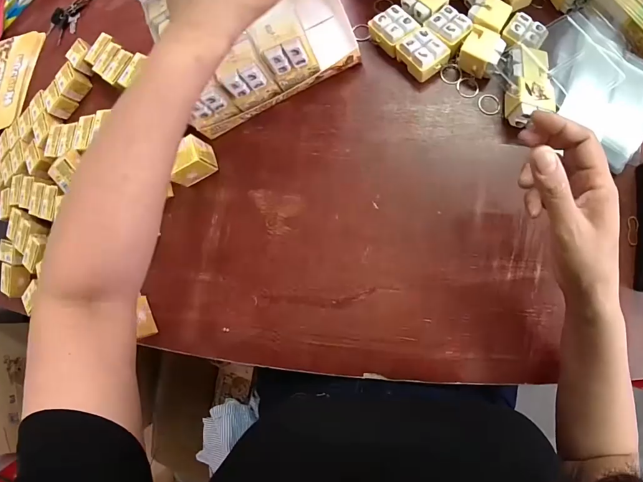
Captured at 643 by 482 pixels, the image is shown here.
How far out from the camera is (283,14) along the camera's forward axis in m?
0.34

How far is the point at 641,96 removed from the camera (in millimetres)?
291

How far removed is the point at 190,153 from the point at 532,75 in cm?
37.1

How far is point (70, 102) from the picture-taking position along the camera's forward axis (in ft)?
1.57

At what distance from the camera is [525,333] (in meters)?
0.35

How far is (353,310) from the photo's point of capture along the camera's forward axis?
0.40m

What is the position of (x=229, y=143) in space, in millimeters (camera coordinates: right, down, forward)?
(-110, -116, 439)

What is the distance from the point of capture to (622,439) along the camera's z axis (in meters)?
0.24

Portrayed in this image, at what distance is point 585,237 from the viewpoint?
0.21 m

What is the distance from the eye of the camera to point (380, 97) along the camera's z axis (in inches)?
15.98

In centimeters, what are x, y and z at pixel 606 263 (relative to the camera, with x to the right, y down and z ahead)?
(20.0, 1.4, 21.5)

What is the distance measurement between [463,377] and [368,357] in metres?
0.10

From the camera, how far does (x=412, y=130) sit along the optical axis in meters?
0.40

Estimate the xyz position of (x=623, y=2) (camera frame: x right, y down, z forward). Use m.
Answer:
(0.341, -0.286, 0.273)
